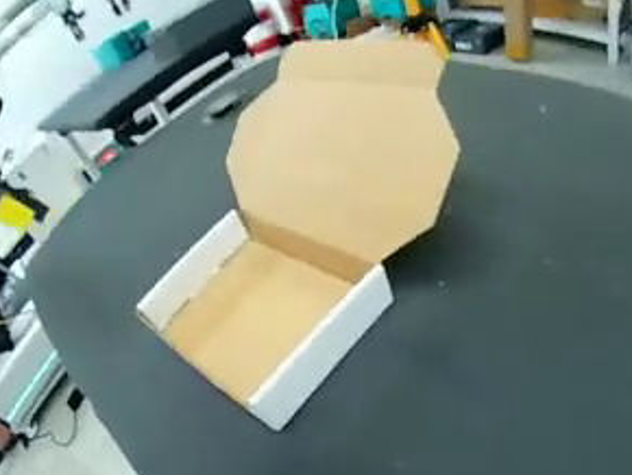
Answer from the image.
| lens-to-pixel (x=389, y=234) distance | 13.4 inches. |
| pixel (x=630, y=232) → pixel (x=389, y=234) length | 8.6 inches. |
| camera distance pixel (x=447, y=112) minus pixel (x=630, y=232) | 9.0 inches. |
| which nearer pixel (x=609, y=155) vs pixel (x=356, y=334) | Pixel (x=356, y=334). |
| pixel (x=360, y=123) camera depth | 14.6 inches. |
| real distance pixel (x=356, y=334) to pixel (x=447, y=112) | 14.0 inches. |
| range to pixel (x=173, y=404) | 14.8 inches. |
